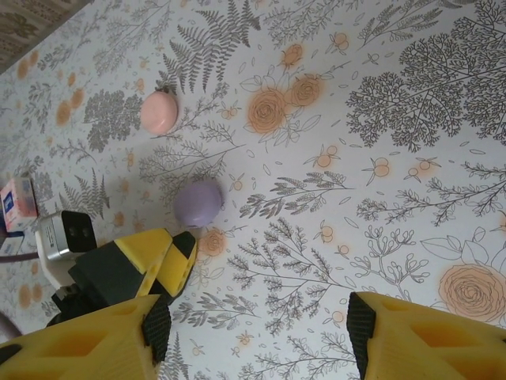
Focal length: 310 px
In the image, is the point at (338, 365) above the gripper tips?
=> No
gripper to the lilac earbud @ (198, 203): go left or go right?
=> Left
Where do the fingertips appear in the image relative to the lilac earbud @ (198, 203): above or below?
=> Below
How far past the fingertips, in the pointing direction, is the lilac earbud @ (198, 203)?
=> 201mm
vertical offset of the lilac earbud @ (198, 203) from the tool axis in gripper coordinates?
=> Down by 70mm
